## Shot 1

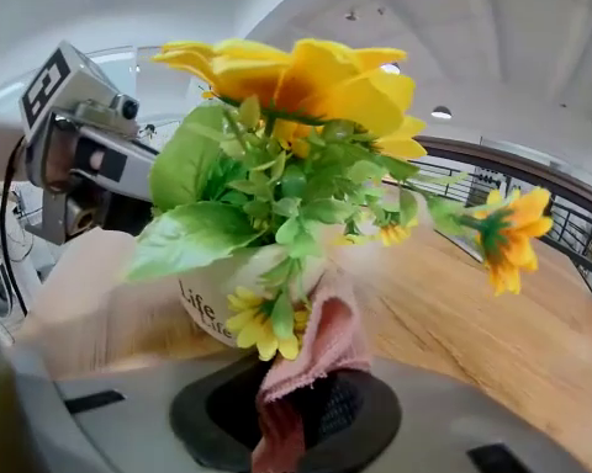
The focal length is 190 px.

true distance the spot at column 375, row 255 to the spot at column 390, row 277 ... 2 in
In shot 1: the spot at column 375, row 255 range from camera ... 9 in
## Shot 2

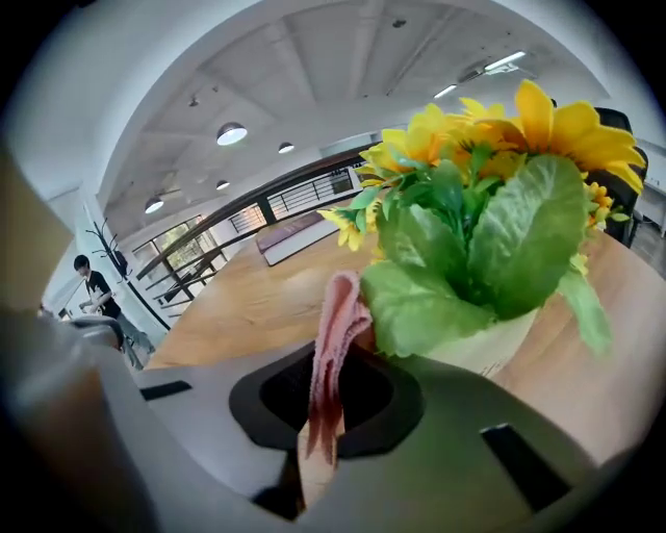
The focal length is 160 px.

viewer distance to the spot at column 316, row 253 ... 13 in
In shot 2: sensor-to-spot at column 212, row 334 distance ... 8 in
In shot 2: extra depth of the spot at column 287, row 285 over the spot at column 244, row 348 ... 4 in
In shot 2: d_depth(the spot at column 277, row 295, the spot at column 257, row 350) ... 3 in
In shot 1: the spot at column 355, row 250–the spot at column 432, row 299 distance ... 5 in
